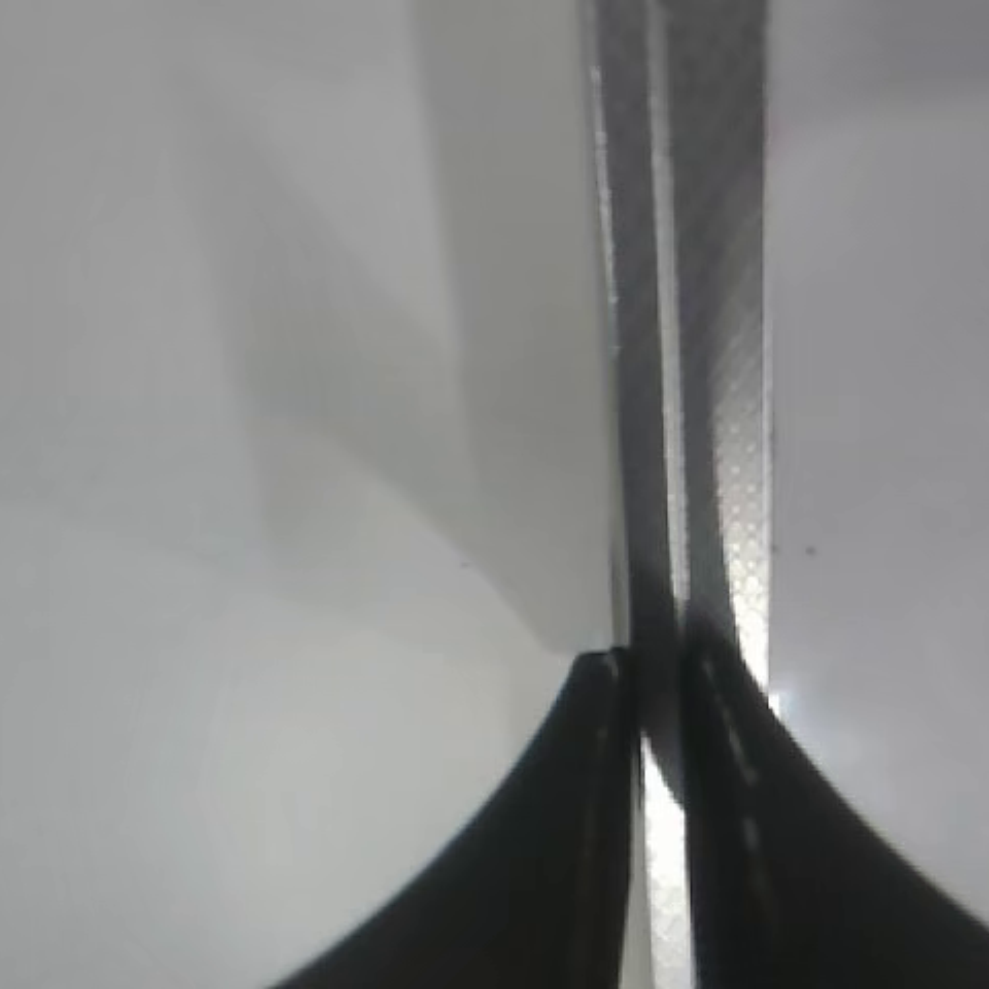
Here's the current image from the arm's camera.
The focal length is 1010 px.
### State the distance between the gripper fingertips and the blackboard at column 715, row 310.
Approximately 5.2cm.

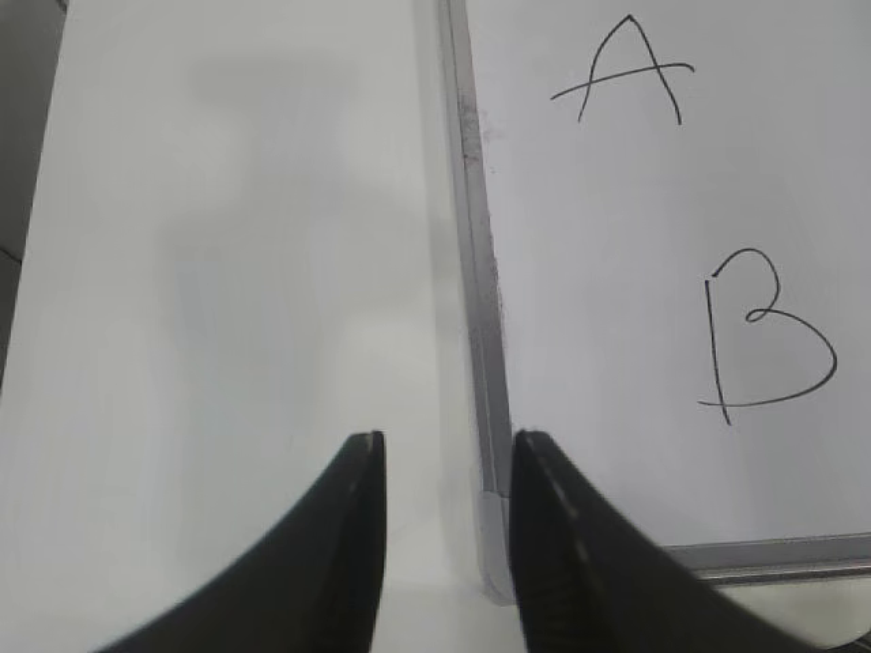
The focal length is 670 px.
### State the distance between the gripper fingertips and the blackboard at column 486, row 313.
Approximately 26.9cm.

